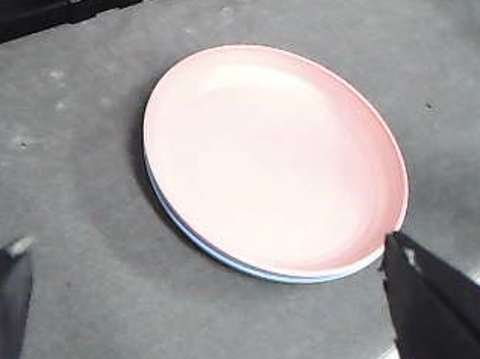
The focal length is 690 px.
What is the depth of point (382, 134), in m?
0.540
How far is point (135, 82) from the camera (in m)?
0.551
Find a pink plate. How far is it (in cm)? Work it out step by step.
Location: (270, 158)
Edge pixels: (149, 99), (399, 223)
Span in the image = √((399 − 149)² + (223 − 99)²) = 279 px
Actual span ≈ 20.1 cm
Depth = focal length × actual span ÷ span in the image = 690 × 20.1 ÷ 279 = 49.7 cm
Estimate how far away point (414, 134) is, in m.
0.584
